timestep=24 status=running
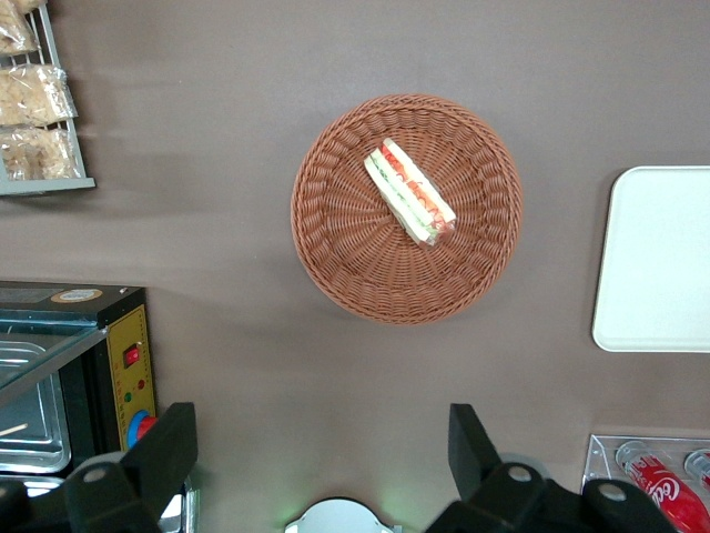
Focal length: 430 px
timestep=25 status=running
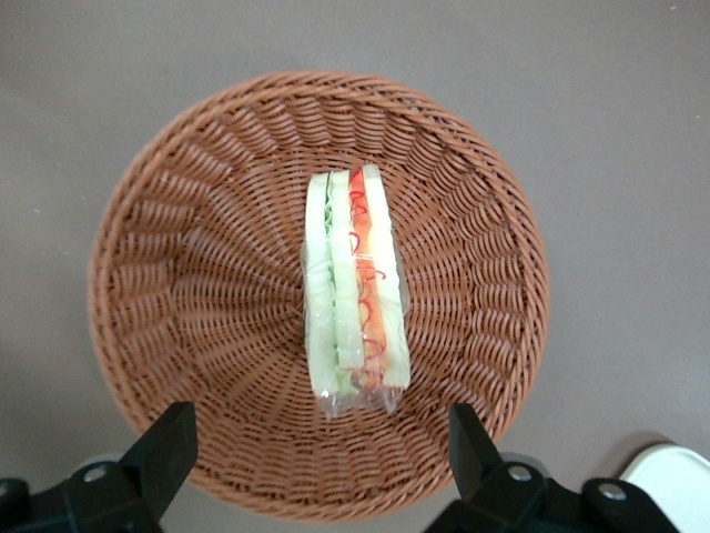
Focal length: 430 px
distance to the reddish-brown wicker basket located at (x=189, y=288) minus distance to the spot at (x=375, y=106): 5.1 centimetres
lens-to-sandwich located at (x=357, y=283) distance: 21.7 centimetres
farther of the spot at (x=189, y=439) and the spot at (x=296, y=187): the spot at (x=296, y=187)
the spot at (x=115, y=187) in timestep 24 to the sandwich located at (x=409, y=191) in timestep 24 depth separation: 11.2 centimetres
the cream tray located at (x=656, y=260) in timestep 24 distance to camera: 59.6 centimetres
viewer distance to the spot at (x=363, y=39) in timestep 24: 54.6 centimetres
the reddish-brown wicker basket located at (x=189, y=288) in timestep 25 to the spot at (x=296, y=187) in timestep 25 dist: 10.7 centimetres
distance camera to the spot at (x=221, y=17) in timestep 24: 54.7 centimetres
